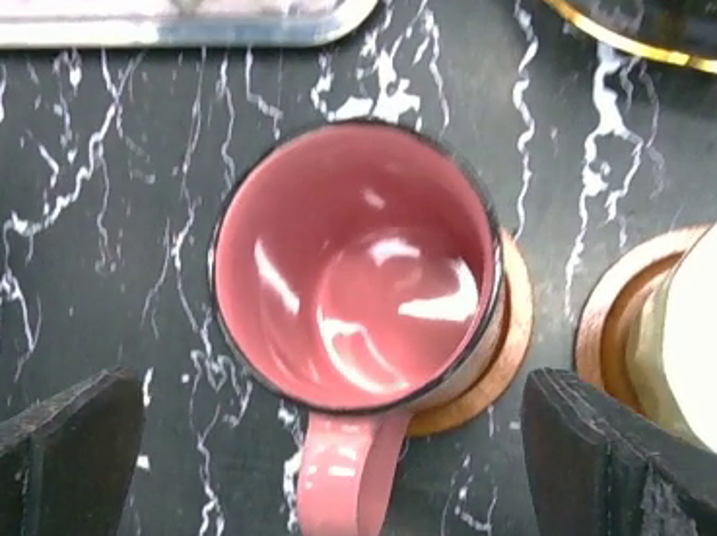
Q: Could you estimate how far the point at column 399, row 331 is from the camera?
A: 0.325 meters
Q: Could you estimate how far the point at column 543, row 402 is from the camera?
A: 0.133 meters
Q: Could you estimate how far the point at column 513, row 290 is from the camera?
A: 0.330 meters
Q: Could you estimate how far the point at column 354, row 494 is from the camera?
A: 0.214 meters
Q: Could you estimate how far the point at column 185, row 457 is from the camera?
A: 0.347 meters
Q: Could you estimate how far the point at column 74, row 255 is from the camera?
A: 0.375 meters
